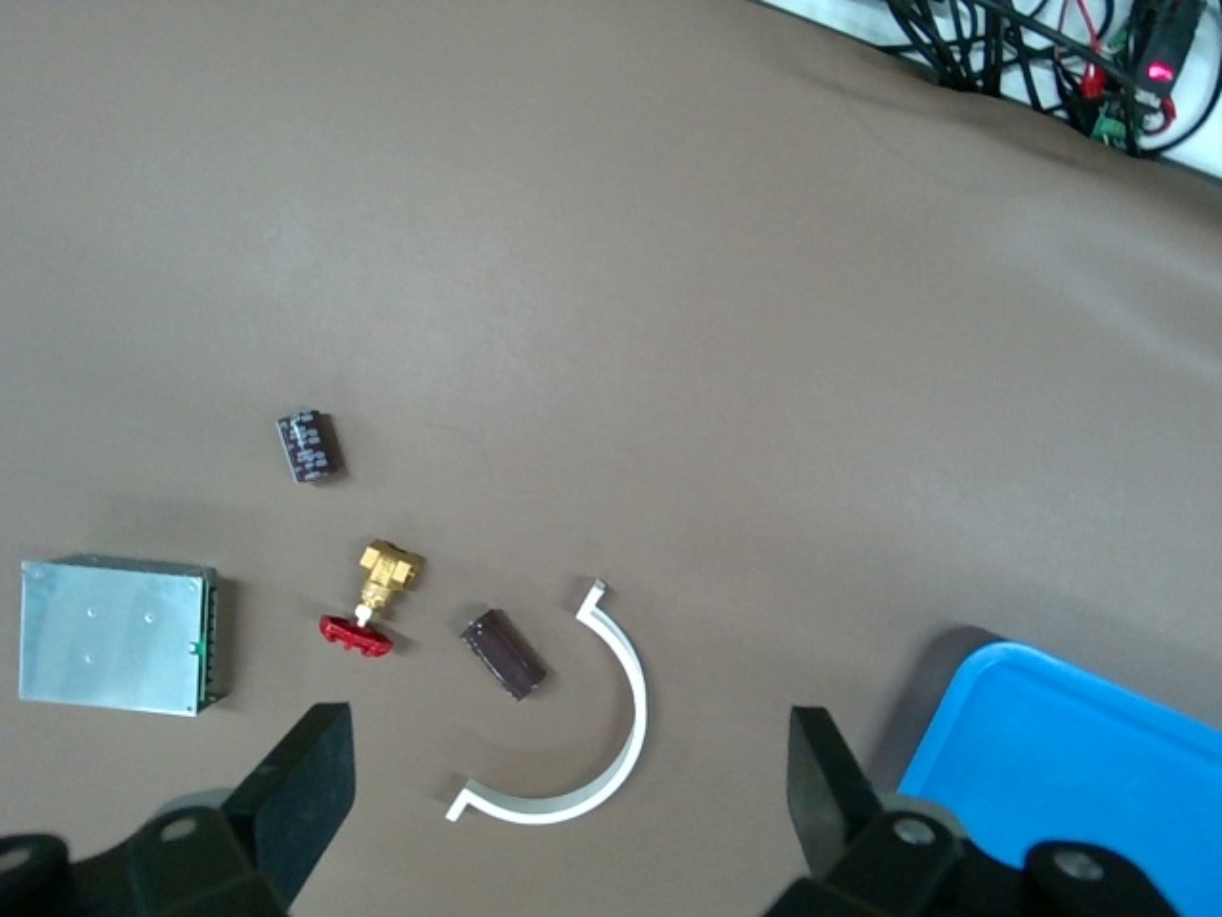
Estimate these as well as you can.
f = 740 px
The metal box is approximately 0.13 metres in width.
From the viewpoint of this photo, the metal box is 0.51 metres away.
